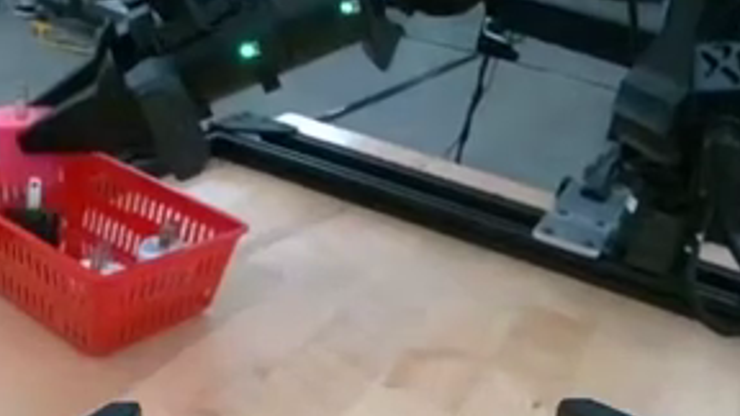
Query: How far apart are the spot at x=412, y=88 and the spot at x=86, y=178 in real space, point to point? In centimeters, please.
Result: 366.1 centimeters.
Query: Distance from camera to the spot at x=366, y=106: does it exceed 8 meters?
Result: No.
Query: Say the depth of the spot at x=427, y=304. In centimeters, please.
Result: 55.6 centimeters.
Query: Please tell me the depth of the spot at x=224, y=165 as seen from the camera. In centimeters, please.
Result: 72.0 centimeters.
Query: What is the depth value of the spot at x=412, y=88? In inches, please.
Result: 162.6 inches.
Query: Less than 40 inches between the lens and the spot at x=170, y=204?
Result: Yes.
